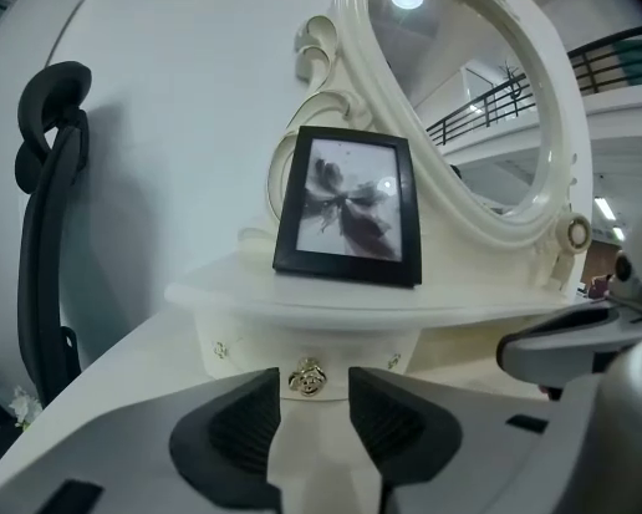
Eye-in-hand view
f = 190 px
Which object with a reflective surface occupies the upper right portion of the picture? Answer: The object is a mirror in an ornate cream-coloured frame.
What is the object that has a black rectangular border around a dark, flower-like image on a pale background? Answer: A framed picture
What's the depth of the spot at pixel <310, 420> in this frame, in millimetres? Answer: 110 mm
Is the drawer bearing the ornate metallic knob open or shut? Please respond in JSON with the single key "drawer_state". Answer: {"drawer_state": "shut"}
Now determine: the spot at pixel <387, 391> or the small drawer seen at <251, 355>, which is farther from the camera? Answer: the small drawer seen at <251, 355>
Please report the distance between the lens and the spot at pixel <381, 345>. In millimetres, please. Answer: 126 mm
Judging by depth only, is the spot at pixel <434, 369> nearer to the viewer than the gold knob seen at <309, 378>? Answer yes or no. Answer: no
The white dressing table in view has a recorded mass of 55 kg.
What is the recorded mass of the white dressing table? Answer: The recorded mass of the white dressing table is 55 kg.
